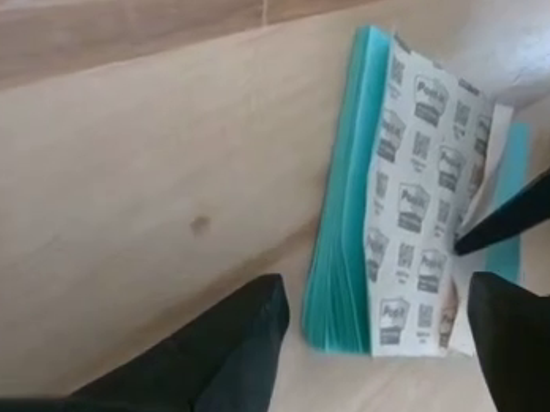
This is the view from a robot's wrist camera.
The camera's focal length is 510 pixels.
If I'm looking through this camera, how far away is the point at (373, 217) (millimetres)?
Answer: 130
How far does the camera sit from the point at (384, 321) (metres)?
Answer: 0.131
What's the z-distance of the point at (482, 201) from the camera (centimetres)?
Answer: 15.8
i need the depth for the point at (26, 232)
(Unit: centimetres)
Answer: 8.8
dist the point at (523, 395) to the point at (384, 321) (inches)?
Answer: 2.1
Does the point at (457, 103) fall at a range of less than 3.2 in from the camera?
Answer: Nope.
